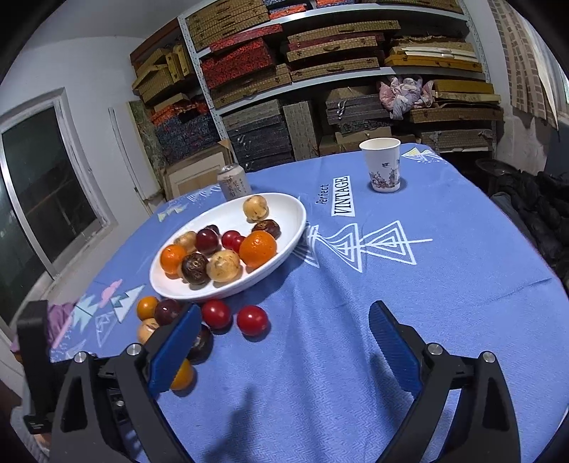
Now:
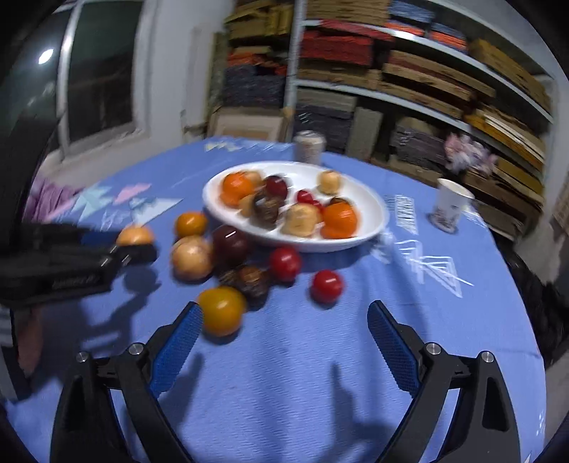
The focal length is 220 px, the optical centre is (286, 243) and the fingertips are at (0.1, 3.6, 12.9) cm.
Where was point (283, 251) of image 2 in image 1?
[210, 304]
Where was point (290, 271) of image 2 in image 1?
[222, 318]
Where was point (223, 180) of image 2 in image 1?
[160, 257]
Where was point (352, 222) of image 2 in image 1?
[266, 245]
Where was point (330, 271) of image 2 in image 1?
[253, 305]
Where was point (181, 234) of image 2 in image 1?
[142, 318]
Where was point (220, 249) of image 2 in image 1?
[162, 323]
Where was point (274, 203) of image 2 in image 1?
[199, 261]
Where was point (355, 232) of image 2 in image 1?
[275, 252]
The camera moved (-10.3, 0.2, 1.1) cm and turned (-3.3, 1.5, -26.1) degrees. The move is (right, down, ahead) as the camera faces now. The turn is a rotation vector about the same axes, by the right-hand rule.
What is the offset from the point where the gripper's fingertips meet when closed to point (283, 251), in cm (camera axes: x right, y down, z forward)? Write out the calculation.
Match in image 1: (210, 304)
Lens distortion: too large to triangulate
Depth ≈ 20.3 cm
Right of the camera = (x - centre x) * depth / focal length = (283 - 286) * 20.3 / 220 = -0.3 cm
Down from the camera = (y - centre y) * depth / focal length = (251 - 243) * 20.3 / 220 = 0.7 cm
Offset = (right, down, depth) - fingertips = (-0.3, 0.7, 20.3) - (0.1, 3.6, 12.9) = (-0.4, -2.9, 7.4) cm
Between the fingers? no
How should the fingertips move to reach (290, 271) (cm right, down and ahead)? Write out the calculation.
Match in image 1: (222, 318)
Lens distortion: too large to triangulate
Depth ≈ 19.7 cm
Right of the camera = (x - centre x) * depth / focal length = (290 - 286) * 19.7 / 220 = 0.4 cm
Down from the camera = (y - centre y) * depth / focal length = (271 - 243) * 19.7 / 220 = 2.5 cm
Offset = (right, down, depth) - fingertips = (0.4, 2.5, 19.7) - (0.1, 3.6, 12.9) = (0.3, -1.1, 6.8) cm
Between the fingers? no
